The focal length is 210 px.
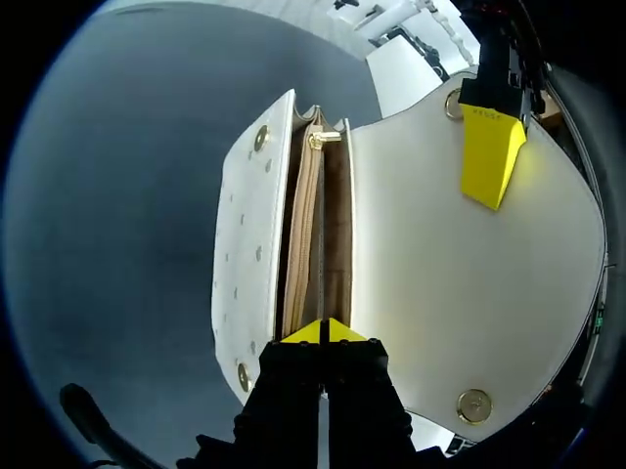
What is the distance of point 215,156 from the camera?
18.9 centimetres

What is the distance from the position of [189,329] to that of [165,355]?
0.042 metres

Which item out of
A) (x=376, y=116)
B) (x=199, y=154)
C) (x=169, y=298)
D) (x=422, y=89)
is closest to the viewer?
(x=169, y=298)

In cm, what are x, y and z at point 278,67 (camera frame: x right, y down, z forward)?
(-7.5, -28.7, 24.4)

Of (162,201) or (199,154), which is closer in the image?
(162,201)

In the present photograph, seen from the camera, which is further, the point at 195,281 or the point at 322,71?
the point at 322,71

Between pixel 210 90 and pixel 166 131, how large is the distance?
83mm

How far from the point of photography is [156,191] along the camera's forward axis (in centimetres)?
14.9

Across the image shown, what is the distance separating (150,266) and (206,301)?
0.067 m

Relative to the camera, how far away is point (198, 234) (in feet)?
0.577

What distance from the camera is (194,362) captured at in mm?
154

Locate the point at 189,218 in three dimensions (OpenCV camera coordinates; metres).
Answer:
(-0.132, -0.023, 0.171)

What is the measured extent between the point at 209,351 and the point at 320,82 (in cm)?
44.0

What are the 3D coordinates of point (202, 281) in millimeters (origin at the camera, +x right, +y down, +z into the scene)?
(-117, 39, 174)

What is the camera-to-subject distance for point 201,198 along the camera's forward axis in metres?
0.179

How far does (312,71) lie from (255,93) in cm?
15.1

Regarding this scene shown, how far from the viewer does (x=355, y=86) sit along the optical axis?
36.1cm

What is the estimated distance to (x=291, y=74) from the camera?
0.850 feet

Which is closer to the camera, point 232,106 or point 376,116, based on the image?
point 232,106

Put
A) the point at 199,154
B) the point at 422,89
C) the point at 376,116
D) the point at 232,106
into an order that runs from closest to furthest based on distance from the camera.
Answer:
the point at 199,154 → the point at 232,106 → the point at 422,89 → the point at 376,116

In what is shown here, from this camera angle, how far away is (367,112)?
36.8 cm

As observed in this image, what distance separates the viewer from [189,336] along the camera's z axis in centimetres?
15.7

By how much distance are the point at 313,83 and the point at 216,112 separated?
0.194 metres
